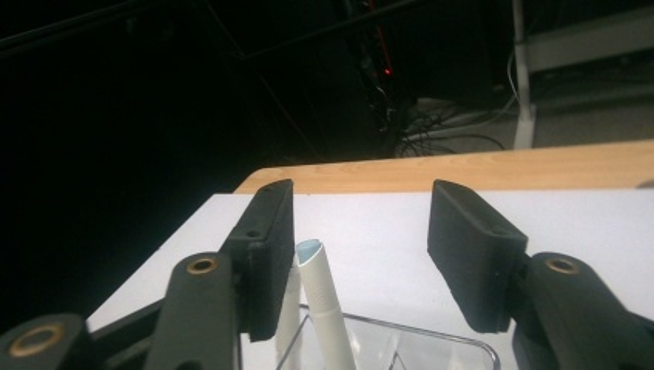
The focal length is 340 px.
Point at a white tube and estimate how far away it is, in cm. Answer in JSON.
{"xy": [326, 312], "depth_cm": 14.1}
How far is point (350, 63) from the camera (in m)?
1.512
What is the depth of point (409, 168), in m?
0.436
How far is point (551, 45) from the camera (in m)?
1.308
